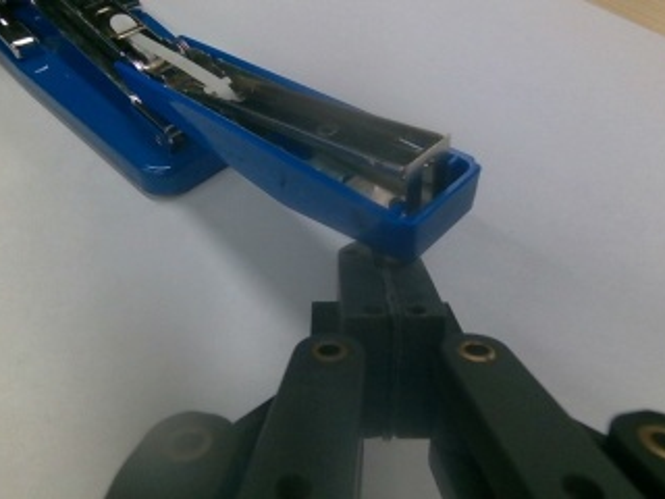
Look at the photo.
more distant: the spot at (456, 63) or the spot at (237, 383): spot at (456, 63)
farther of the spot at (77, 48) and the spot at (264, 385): spot at (77, 48)
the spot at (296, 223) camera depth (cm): 14.4
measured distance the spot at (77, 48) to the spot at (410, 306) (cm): 15.0
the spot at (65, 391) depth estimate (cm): 11.1
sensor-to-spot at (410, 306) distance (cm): 7.8
